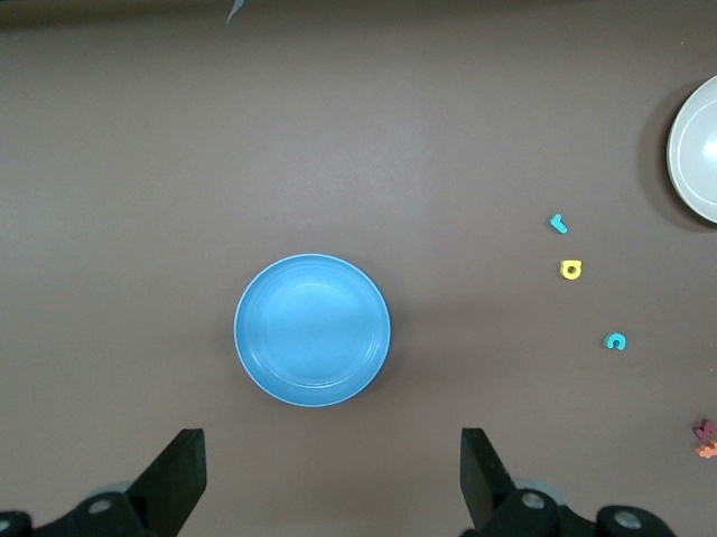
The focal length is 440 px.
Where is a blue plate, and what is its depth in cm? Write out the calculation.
Pixel: (312, 323)
Opposite edges: (234, 330), (389, 330)
Apparent size = 389 - 234 = 155 px
Physical size ≈ 19.8 cm
Distance from the camera = focal length * physical size / apparent size = 440 * 19.8 / 155 = 56.2 cm
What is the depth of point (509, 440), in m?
0.59
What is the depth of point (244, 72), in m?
0.55
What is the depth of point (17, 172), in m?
0.55
